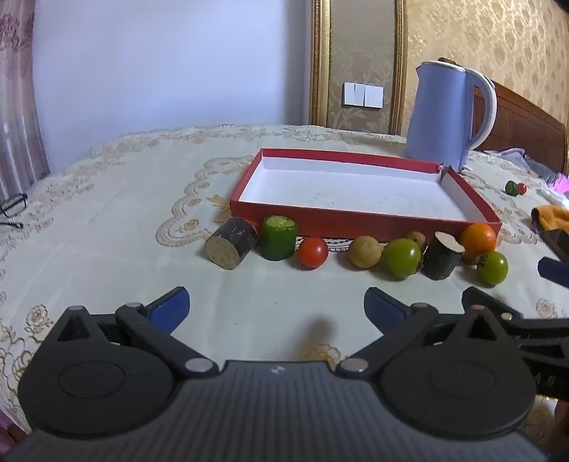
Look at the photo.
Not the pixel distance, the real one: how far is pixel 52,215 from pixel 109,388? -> 39.5 cm
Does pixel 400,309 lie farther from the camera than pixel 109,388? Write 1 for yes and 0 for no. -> 1
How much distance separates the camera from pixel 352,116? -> 95.2 cm
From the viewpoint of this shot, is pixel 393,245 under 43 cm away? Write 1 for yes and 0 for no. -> 1
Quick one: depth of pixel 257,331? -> 16.8 cm
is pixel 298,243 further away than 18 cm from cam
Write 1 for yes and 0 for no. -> 1
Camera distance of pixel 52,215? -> 29.4 cm
